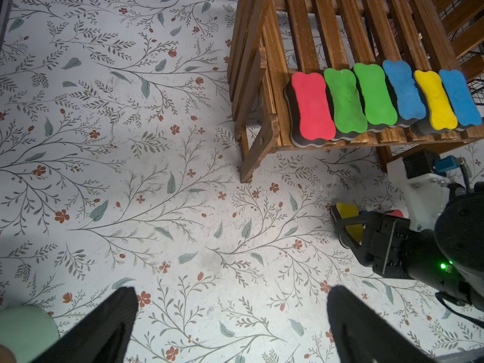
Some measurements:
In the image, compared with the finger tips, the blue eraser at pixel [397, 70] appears higher.
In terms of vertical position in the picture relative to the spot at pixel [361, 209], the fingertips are further down.
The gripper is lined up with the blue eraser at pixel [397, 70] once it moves 18.8 cm to the right and 8.9 cm up.
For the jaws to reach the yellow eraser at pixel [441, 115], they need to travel 23.2 cm to the right, 4.8 cm up and 16.5 cm forward.
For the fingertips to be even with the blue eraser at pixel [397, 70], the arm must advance 19.2 cm.
